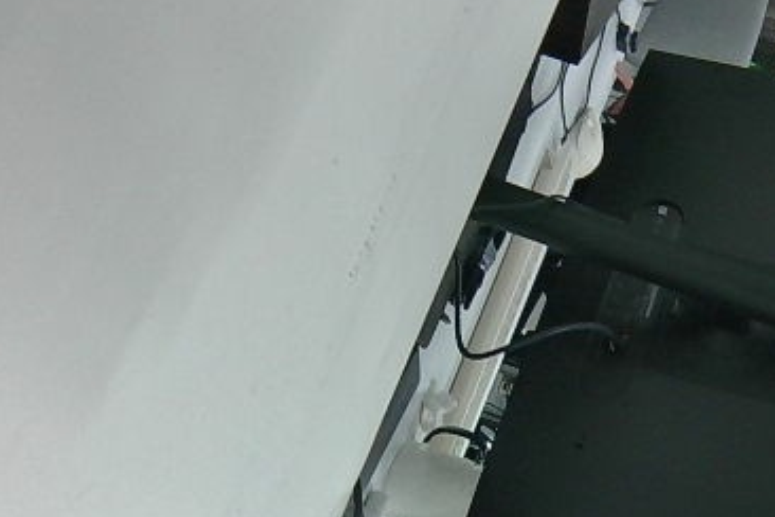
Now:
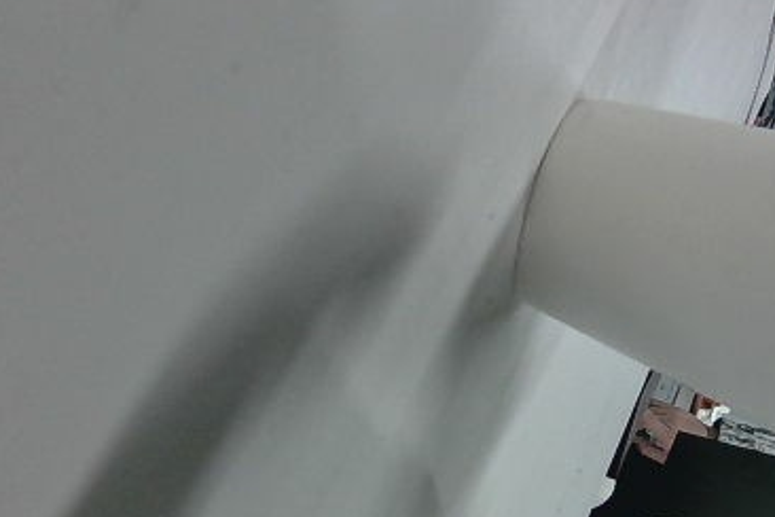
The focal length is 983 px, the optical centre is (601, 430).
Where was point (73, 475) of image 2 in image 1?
out of view
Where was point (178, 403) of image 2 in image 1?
out of view
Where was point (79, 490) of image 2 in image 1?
out of view
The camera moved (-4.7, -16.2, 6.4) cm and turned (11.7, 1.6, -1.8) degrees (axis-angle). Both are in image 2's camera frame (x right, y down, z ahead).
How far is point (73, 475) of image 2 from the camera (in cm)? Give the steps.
Same point in image 1: out of view, so can't triangulate
Estimated depth ≈ 10.5 cm
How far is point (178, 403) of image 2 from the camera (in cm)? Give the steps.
Same point in image 1: out of view, so can't triangulate
Estimated depth ≈ 12.0 cm
